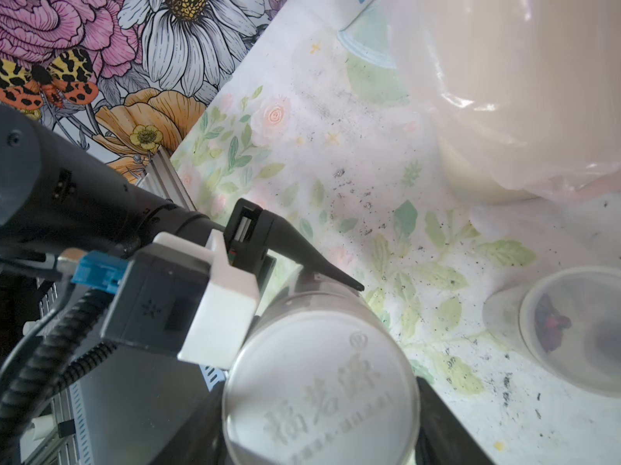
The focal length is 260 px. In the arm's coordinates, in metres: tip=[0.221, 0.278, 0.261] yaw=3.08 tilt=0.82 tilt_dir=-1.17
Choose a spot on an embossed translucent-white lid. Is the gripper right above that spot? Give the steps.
Embossed translucent-white lid: at (321, 386)
Where the gripper would land: (319, 391)
Offset right in the image ≈ 0.008 m
Offset up in the image ≈ 0.005 m
Image right, in the arm's axes = (cos(yaw), sin(yaw)) = (cos(3.08), sin(3.08)) = (-0.998, 0.062)
Image up, in the arm's axes = (-sin(yaw), cos(yaw)) = (-0.062, -0.998)
Move = offset right · image right + offset up · image up = 0.008 · (-0.998, 0.062) + 0.005 · (-0.062, -0.998) = (-0.008, -0.004) m
New position = tip + move = (0.221, 0.278) + (-0.008, -0.004) = (0.213, 0.274) m
Distance to move = √((-0.008)² + (-0.004)²) = 0.009 m
Lined up (within 0.02 m)? 0.009 < 0.02, so yes
